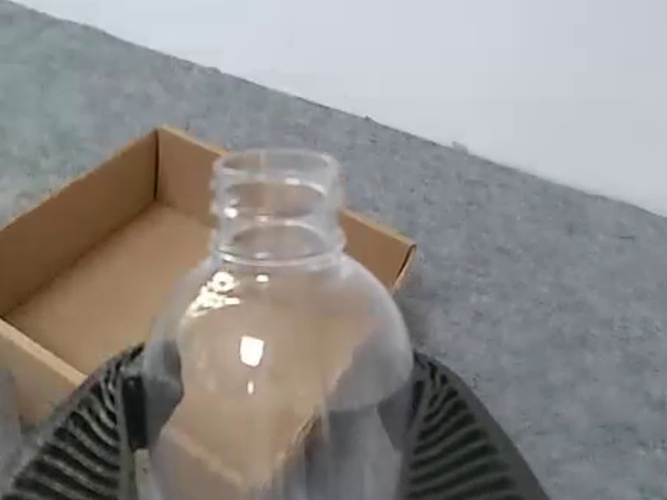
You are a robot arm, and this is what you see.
Prompt: Relative to the camera, is the point at [94, 465] nearer than the point at [576, 476]? Return a boolean.
Response: True

Prompt: Depth estimate for the point at [177, 400], please.
Response: 105mm.

Prompt: whats closer to the camera the point at [657, 205] or the point at [335, 291]
Response: The point at [335, 291].

Prompt: How far is the point at [319, 283] from where the picture was taken?
Response: 111mm.

Prompt: Please report the distance between the lens and the point at [556, 67].
Response: 438mm.

